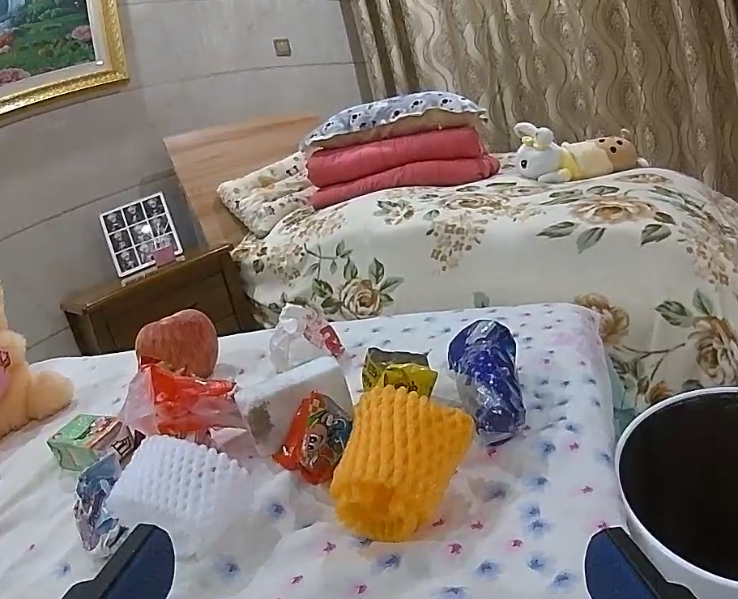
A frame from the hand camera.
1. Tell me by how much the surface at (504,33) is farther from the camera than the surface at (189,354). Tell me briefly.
Roughly 1.42 meters farther from the camera.
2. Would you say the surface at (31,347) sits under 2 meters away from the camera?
Yes
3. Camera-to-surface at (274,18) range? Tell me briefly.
I'd say 2.11 meters.
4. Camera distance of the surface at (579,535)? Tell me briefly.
Somewhere near 0.21 meters.
